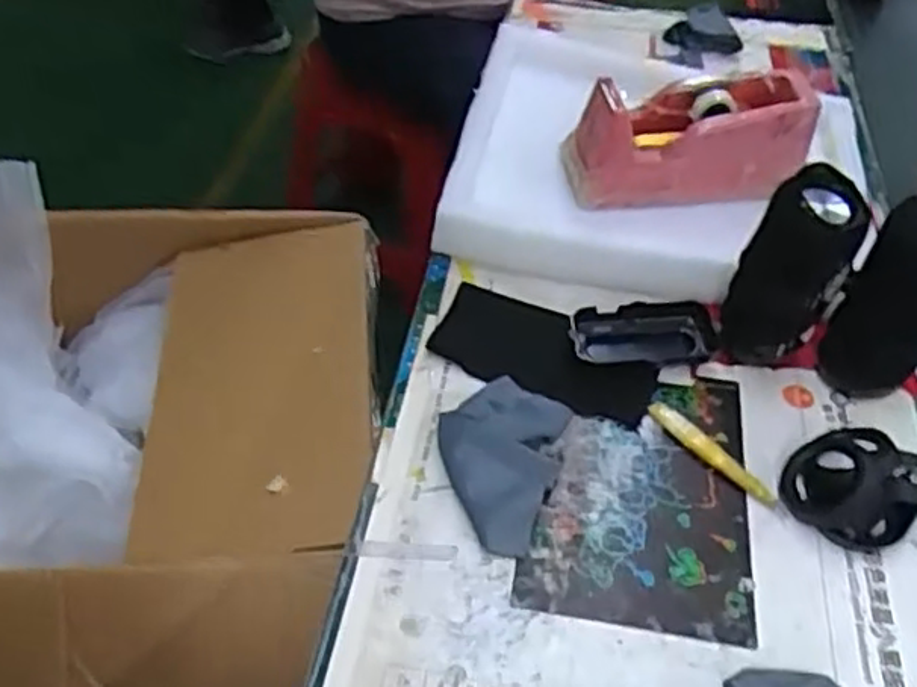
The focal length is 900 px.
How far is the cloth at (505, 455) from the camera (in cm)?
59.0
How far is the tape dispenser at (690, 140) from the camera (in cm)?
76.2
